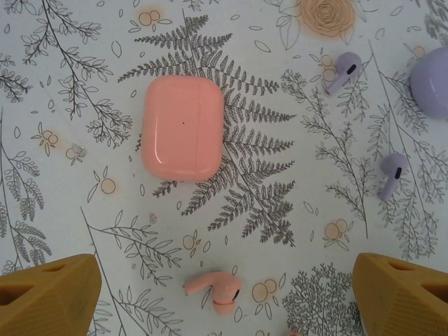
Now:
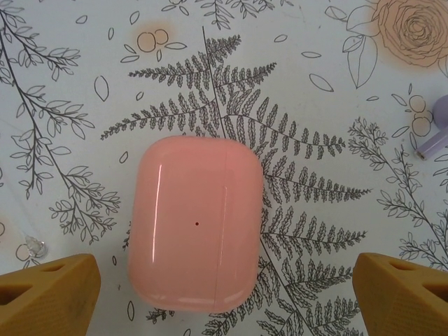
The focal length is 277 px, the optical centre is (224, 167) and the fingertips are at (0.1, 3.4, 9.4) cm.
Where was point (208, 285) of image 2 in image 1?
[190, 163]
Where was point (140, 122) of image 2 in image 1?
[143, 71]
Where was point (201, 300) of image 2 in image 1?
[187, 171]
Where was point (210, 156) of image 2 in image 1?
[190, 86]
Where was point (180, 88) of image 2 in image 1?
[169, 49]
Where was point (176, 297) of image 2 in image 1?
[172, 170]
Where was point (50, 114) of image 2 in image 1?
[83, 65]
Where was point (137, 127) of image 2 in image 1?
[141, 74]
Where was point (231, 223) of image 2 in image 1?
[204, 126]
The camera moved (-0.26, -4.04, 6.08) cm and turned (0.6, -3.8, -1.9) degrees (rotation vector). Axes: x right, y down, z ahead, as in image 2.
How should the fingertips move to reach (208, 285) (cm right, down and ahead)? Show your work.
In image 1: (190, 163)
Lens distortion: small
With the camera's turn undone = (190, 163) rotated by (-0.6, 3.8, 1.9) degrees = (209, 165)
Shift in y = 165 − 285 = -120 px
Pixels from centre = 165 − 167 = -2 px
Depth = (focal length × move down − pixels from centre × move ahead) / shift = (277 × (-4.04) − (-2) × 6.08) / (-120) = (-1119.08 − (-12.16)) / (-120) = -1106.92 / (-120) = 9.2 cm
Right of the camera = (x − centre x) × depth / focal length = (208 − 224) × 9.2 / 277 = -0.5 cm
Down from the camera = (y − centre y) × depth / focal length = (285 − 167) × 9.2 / 277 = 3.9 cm
From the fingertips = (right, down, depth) − fingertips = (-0.5, 3.9, 9.2) − (0.1, 3.4, 9.4) = (-0.6, 0.5, -0.2) cm
If I closed now, would that point be between the fingertips? yes
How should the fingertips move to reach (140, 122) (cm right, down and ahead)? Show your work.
In image 1: (143, 71)
Lens distortion: small
With the camera's turn undone = (143, 71) rotated by (-0.6, 3.8, 1.9) degrees = (166, 74)
Shift in y = 74 − 122 = -48 px
Pixels from centre = 74 − 167 = -93 px
Depth = (focal length × move down − pixels from centre × move ahead) / shift = (277 × (-4.04) − (-93) × 6.08) / (-48) = (-1119.08 − (-565.44)) / (-48) = -553.64 / (-48) = 11.5 cm
Right of the camera = (x − centre x) × depth / focal length = (140 − 224) × 11.5 / 277 = -3.5 cm
Down from the camera = (y − centre y) × depth / focal length = (122 − 167) × 11.5 / 277 = -1.9 cm
From the fingertips = (right, down, depth) − fingertips = (-3.5, -1.9, 11.5) − (0.1, 3.4, 9.4) = (-3.6, -5.3, 2.1) cm
If I closed now, would that point be between the fingertips? no
